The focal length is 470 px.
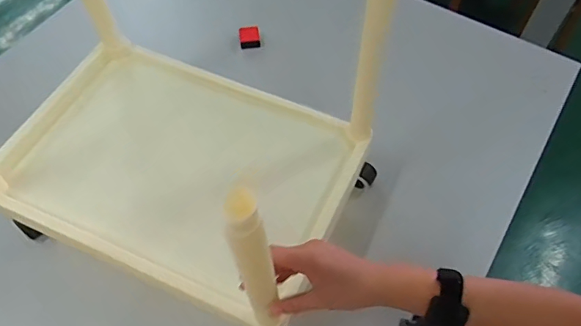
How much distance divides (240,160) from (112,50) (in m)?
0.271

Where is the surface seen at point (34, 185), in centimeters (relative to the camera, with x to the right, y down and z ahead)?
(-35.5, 3.3, 66.8)

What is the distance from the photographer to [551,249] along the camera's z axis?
1568 mm

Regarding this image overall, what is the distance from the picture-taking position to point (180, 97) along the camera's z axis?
2.478 feet

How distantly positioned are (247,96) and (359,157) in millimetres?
208

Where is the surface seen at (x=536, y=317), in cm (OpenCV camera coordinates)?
(22.7, 14.2, 41.0)

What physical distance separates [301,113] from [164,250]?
0.297 meters

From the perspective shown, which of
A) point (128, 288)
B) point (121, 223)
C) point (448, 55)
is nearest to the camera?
point (121, 223)

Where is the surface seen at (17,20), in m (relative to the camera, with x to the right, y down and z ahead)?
(-1.175, -0.608, 2.144)

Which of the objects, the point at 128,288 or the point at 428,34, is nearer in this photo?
the point at 128,288

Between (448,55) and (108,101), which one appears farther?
(448,55)

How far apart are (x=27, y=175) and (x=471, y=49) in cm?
87.0

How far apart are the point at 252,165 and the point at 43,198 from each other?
29.9cm

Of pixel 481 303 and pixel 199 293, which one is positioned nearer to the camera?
pixel 481 303

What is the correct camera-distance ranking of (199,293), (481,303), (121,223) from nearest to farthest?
(481,303), (199,293), (121,223)

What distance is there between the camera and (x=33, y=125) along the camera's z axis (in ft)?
2.409

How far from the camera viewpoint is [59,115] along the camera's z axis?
2.472ft

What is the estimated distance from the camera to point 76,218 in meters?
0.636

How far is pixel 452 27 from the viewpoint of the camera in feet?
3.343

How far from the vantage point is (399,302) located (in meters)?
0.442

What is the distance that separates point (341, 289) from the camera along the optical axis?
17.38 inches

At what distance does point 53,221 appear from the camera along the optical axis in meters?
0.629

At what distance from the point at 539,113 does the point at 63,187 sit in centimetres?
89.5
